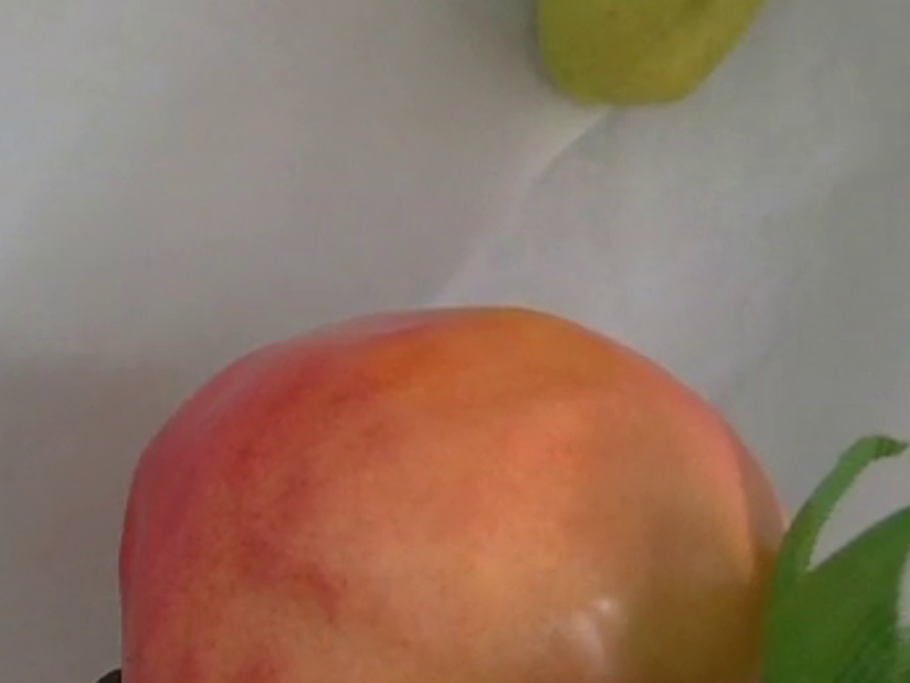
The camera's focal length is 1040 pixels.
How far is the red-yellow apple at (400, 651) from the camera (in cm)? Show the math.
True size: about 4.8 cm
Endpoints: (125, 651), (758, 651)
Size in the image = 758 - 125 = 633 px
Distance = focal length * true size / size in the image = 1040 * 4.8 / 633 = 7.9 cm
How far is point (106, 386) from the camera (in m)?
0.142
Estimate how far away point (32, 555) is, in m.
0.135
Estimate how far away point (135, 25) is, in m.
0.153
